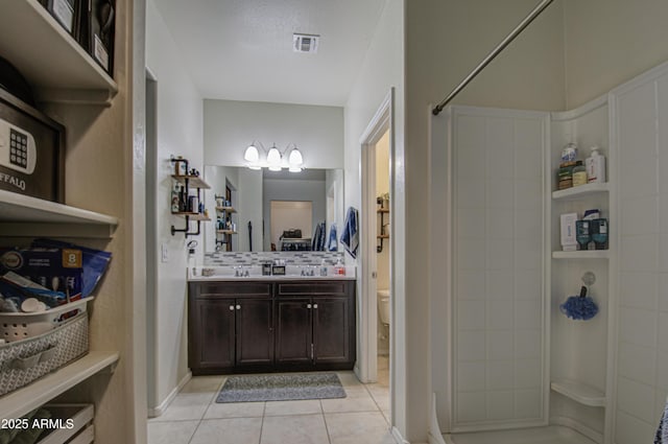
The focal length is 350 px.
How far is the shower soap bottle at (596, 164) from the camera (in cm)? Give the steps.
Edge pixels: (594, 146), (595, 182)
True span ~ 19.3 cm
Span in the image = sqrt((595 - 594)**2 + (182 - 146)**2) = 36 px
Depth = focal length * true span / span in the image = 350 * 19.3 / 36 = 187.6 cm
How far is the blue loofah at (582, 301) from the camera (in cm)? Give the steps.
Edge pixels: (567, 317), (592, 298)
True span ~ 17.1 cm
Span in the image = sqrt((592 - 567)**2 + (317 - 298)**2) = 31 px
Depth = focal length * true span / span in the image = 350 * 17.1 / 31 = 193.1 cm
